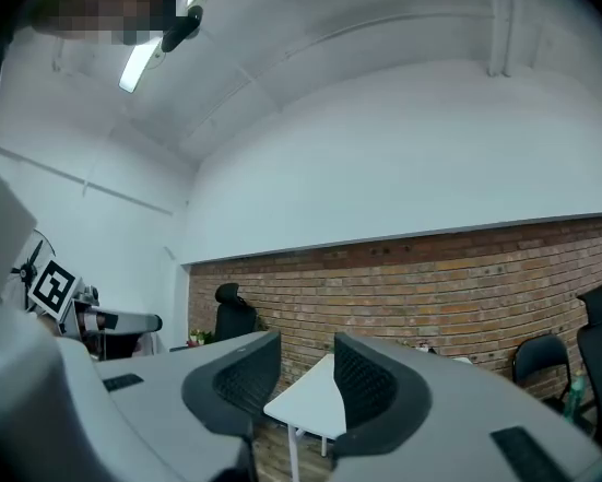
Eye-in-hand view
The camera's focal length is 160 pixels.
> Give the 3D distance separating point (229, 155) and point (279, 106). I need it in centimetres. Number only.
85
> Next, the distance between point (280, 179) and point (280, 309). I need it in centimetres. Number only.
102
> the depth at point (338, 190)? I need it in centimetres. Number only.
100
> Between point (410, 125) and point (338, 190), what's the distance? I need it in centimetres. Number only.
68
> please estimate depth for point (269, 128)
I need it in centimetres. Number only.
163
